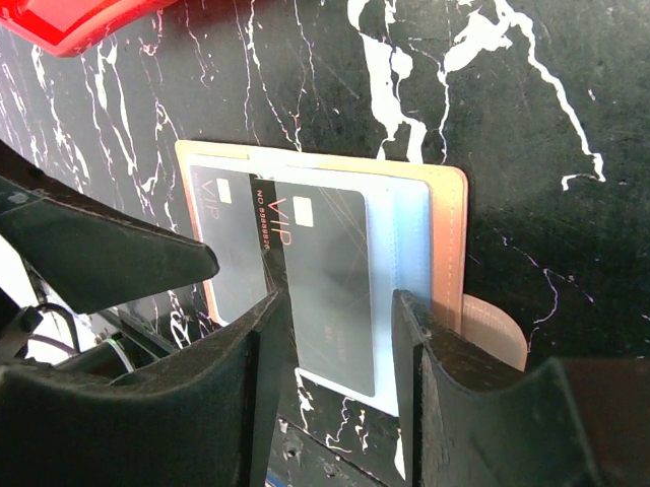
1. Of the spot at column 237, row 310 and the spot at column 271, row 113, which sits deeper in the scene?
the spot at column 237, row 310
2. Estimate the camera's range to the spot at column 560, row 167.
about 10.6 cm
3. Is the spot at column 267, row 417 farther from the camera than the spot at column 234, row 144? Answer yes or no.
no
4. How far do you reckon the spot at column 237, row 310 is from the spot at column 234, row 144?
about 8.5 cm
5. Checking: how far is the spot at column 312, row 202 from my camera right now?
about 16.4 cm
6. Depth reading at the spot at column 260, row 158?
about 18.5 cm
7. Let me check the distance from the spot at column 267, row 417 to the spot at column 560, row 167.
about 9.9 cm
